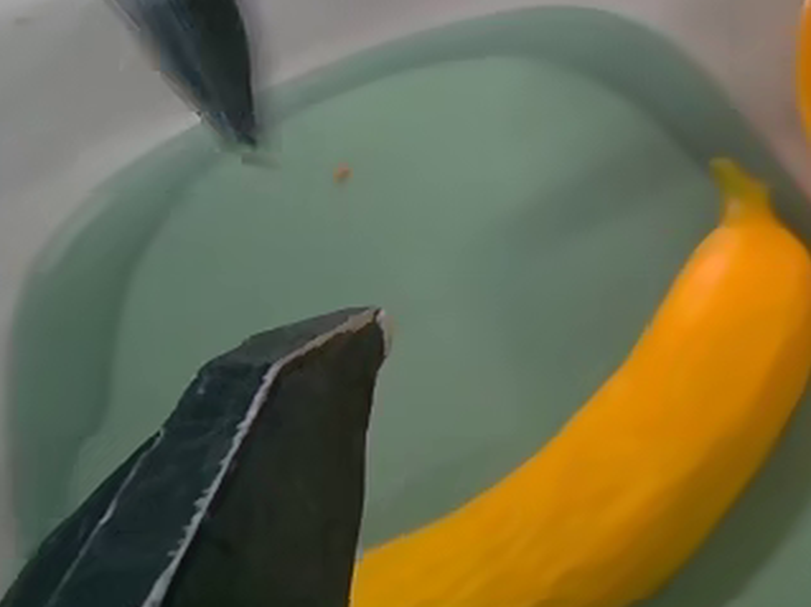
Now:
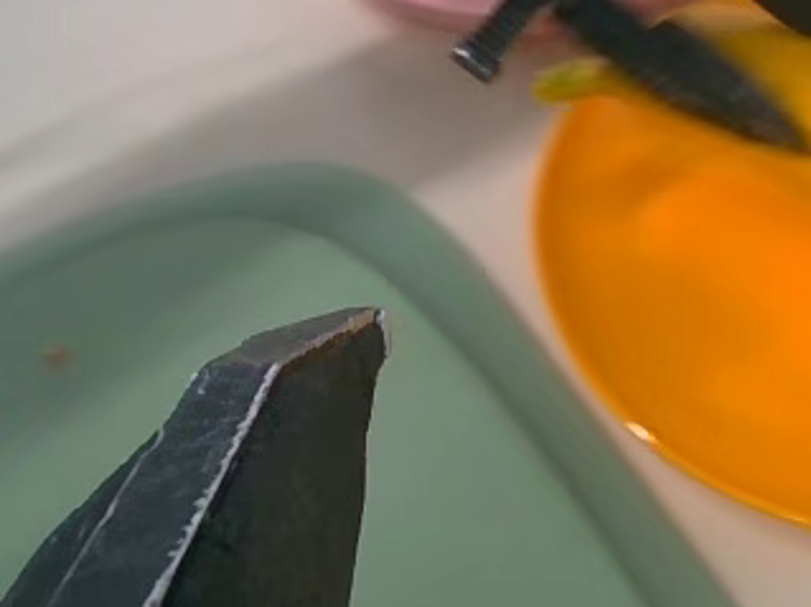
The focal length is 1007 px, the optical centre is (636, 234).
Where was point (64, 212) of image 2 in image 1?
[350, 47]
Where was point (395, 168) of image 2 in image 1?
[654, 15]
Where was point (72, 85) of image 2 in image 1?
out of view
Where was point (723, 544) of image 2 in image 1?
out of view
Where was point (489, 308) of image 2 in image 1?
[744, 145]
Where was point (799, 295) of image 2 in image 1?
out of view
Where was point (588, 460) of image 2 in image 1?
out of view
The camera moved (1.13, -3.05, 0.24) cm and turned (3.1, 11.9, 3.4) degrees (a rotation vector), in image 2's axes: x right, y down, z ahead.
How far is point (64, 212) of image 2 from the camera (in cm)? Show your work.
In image 1: (350, 47)
Lens distortion: small
With the camera's turn undone = (350, 47) rotated by (-3.1, -11.9, -3.4) degrees = (100, 114)
Shift in y = 114 - 212 = -98 px
Pixels from centre = 114 - 234 = -120 px
Depth = (focal length × move down - pixels from centre × move ahead) / shift = (1007 × (-3.05) - (-120) × 0.24) / (-98) = (-3071.35 - (-28.8)) / (-98) = -3042.55 / (-98) = 31.0 cm
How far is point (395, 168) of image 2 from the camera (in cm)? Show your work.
In image 1: (654, 15)
Lens distortion: small
With the camera's turn undone = (654, 15) rotated by (-3.1, -11.9, -3.4) degrees = (432, 74)
Shift in y = 74 - 168 = -94 px
Pixels from centre = 74 - 234 = -160 px
Depth = (focal length × move down - pixels from centre × move ahead) / shift = (1007 × (-3.05) - (-160) × 0.24) / (-94) = (-3071.35 - (-38.4)) / (-94) = -3032.95 / (-94) = 32.3 cm
